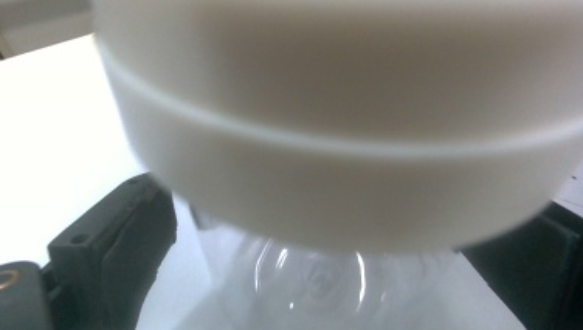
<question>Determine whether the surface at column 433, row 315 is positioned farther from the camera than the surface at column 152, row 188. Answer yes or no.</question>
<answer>yes</answer>
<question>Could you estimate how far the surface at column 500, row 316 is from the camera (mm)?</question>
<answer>approximately 123 mm</answer>
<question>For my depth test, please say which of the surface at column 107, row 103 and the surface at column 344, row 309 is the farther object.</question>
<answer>the surface at column 107, row 103</answer>
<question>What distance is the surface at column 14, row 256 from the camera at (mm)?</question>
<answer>approximately 131 mm</answer>
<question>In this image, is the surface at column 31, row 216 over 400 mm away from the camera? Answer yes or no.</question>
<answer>no</answer>
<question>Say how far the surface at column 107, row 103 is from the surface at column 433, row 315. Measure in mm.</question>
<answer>approximately 211 mm</answer>
